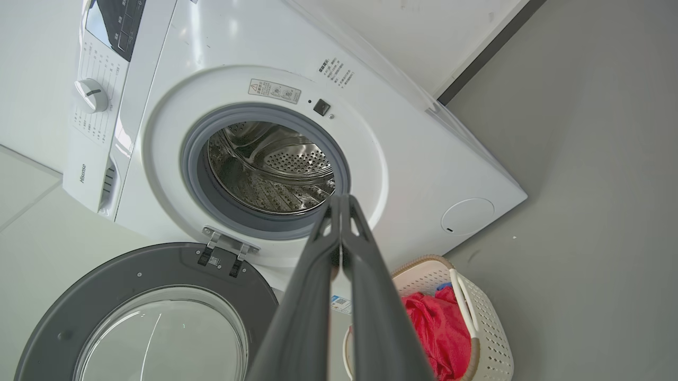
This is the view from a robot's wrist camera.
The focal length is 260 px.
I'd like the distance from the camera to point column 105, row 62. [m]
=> 0.394 metres.
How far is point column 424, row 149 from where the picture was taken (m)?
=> 0.464 metres.
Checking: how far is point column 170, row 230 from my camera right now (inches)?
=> 23.9 inches.
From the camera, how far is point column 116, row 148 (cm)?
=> 47.9 centimetres.
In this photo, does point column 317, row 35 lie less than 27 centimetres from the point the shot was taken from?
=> Nope.
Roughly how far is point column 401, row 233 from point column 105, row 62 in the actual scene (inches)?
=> 24.6 inches.
